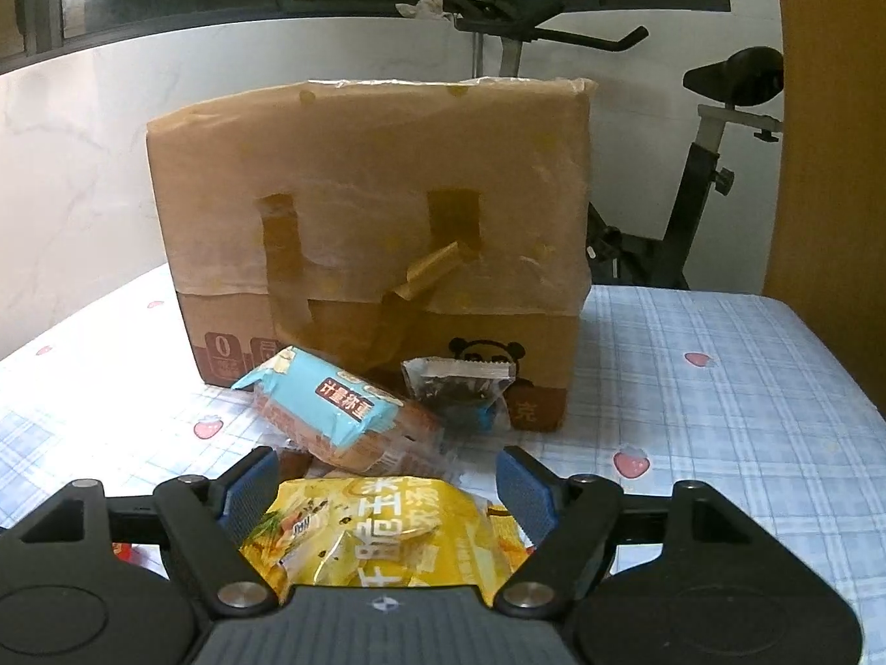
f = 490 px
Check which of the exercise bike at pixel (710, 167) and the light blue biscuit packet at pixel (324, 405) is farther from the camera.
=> The exercise bike, it's more distant.
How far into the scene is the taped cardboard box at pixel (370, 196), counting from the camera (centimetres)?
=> Looks like 27.1 centimetres.
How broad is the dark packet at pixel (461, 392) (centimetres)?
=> Just about 5.4 centimetres.
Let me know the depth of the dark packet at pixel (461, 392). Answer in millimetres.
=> Looks like 273 millimetres.
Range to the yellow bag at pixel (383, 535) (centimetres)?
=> The depth is 15.7 centimetres.
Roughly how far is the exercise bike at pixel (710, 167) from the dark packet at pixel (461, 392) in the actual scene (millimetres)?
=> roughly 878 millimetres
